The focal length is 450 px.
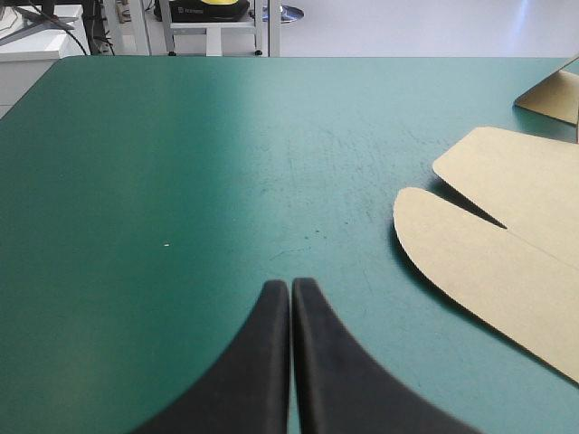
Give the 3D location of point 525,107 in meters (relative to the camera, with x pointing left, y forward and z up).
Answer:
(-0.323, 0.610, 0.119)

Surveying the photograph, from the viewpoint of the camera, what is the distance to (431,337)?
12.57 inches

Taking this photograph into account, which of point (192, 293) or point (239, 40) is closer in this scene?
point (192, 293)

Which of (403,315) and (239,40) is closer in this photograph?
(403,315)

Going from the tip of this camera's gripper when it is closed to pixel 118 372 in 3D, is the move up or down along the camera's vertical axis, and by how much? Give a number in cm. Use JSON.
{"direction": "down", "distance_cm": 8.4}

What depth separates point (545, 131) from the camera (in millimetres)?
560

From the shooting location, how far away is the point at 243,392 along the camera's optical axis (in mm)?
69

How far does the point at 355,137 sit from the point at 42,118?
1.253ft

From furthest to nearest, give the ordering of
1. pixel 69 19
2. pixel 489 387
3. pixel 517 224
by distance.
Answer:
pixel 69 19
pixel 517 224
pixel 489 387

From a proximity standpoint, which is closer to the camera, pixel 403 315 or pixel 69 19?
pixel 403 315

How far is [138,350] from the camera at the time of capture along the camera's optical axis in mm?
305

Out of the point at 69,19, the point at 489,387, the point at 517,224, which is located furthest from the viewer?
the point at 69,19

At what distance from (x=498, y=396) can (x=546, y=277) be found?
0.127 metres

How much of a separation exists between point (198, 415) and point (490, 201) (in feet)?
1.439

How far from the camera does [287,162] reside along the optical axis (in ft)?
1.611

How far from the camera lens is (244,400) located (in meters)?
0.067

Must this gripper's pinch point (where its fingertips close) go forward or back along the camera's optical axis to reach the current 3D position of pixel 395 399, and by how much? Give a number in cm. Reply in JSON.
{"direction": "back", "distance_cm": 5.4}

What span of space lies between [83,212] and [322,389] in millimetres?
396

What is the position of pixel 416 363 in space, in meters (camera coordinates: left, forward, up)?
(-0.088, 0.303, -0.114)

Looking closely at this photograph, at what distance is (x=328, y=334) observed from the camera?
8.7 centimetres

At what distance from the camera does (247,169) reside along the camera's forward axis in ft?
1.568

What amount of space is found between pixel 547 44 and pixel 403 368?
198.8cm

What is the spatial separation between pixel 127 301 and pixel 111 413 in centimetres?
8.5

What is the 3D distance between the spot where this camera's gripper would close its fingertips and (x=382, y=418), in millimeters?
61

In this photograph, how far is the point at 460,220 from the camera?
16.53 inches

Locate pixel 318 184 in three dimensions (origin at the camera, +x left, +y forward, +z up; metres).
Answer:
(-0.034, 0.459, 0.010)

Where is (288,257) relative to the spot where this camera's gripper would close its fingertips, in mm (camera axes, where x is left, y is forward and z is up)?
(0, 257, -21)
